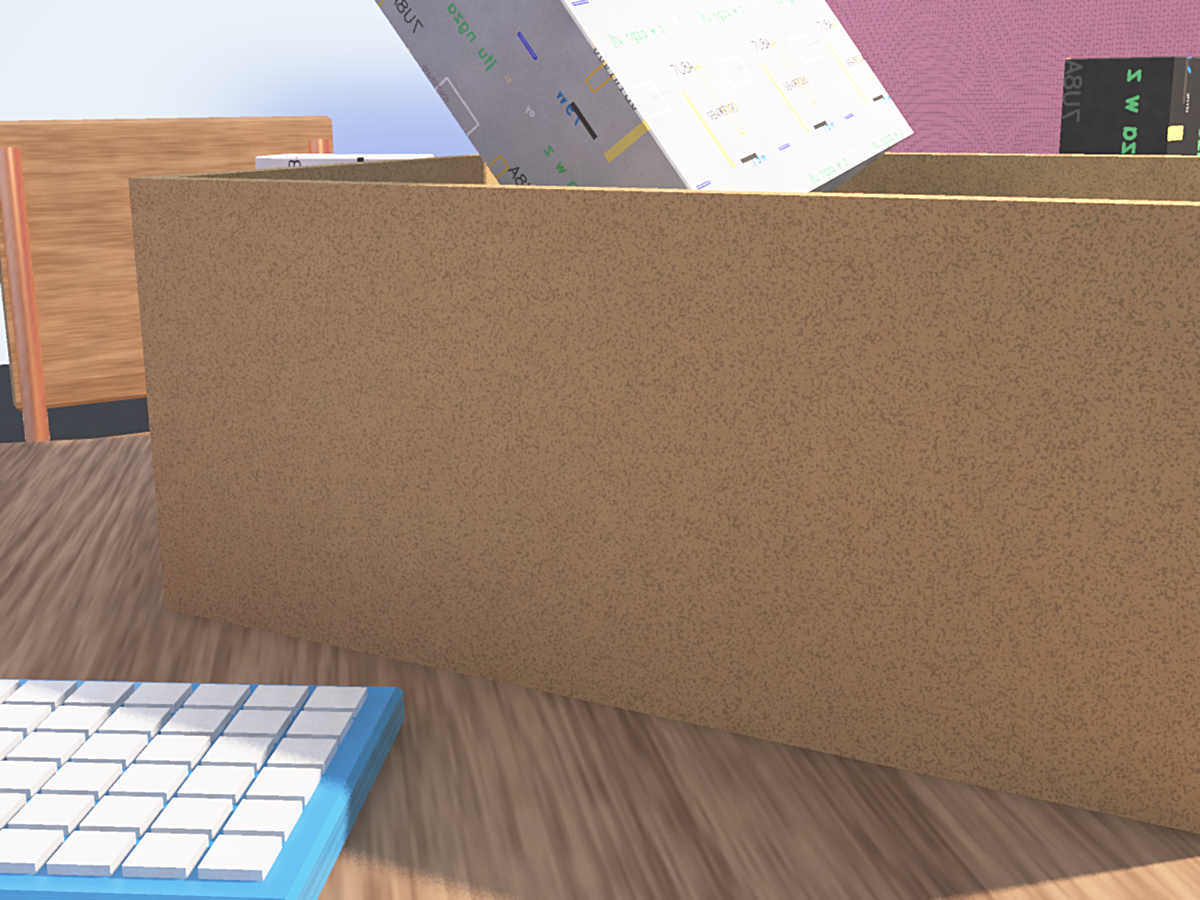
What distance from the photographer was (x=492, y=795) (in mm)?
421

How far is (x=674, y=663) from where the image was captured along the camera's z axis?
1.524ft

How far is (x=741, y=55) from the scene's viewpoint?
0.544 m

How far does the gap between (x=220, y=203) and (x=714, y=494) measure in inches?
8.36

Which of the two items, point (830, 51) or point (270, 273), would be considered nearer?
point (270, 273)

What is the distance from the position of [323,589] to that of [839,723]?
20.1 cm

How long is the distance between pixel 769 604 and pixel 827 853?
8.3 centimetres

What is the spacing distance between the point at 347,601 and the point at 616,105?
0.203 meters

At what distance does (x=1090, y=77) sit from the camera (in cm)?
81.3

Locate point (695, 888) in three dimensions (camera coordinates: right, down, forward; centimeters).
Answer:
(2.5, 11.3, 37.1)

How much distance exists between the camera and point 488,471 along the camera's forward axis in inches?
19.06

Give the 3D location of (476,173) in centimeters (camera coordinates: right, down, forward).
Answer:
(-6.1, -13.7, 71.4)

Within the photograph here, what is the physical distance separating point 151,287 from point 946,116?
4.153 metres

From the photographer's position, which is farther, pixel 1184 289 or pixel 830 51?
pixel 830 51

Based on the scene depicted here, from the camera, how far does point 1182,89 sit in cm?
80.2

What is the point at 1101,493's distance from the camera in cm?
38.7

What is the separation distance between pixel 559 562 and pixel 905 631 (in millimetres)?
118

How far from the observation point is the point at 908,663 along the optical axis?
0.425 metres

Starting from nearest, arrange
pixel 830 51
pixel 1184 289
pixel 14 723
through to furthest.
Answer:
pixel 1184 289 → pixel 14 723 → pixel 830 51

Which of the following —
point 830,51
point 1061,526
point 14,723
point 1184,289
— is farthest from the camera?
point 830,51

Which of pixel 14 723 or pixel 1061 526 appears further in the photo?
pixel 14 723

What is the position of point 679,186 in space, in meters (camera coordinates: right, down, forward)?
(0.026, -0.086, 0.469)

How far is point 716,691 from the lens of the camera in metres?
0.459
